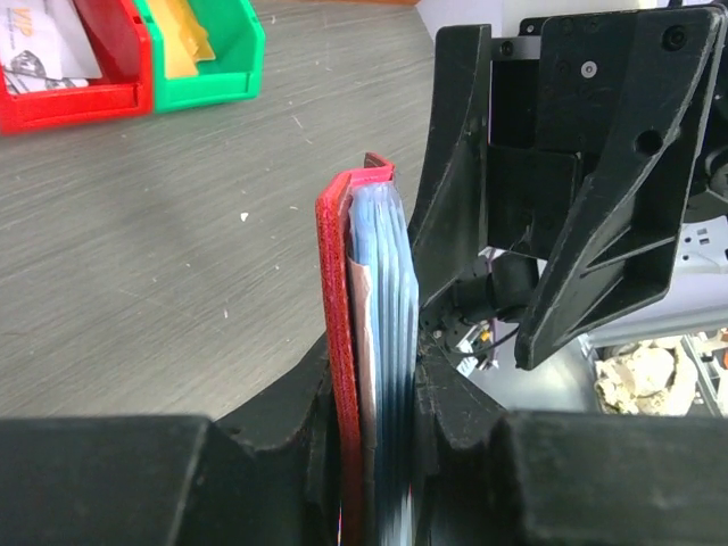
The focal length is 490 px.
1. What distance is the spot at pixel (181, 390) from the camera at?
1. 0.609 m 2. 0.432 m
2
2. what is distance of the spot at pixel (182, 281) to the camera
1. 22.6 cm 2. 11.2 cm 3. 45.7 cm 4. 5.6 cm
3
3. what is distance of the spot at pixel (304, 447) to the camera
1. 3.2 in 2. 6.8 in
1
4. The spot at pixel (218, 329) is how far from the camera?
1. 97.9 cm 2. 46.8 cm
2
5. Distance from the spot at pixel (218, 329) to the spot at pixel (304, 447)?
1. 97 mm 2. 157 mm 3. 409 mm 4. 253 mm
3
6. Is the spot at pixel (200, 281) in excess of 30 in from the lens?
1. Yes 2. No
2
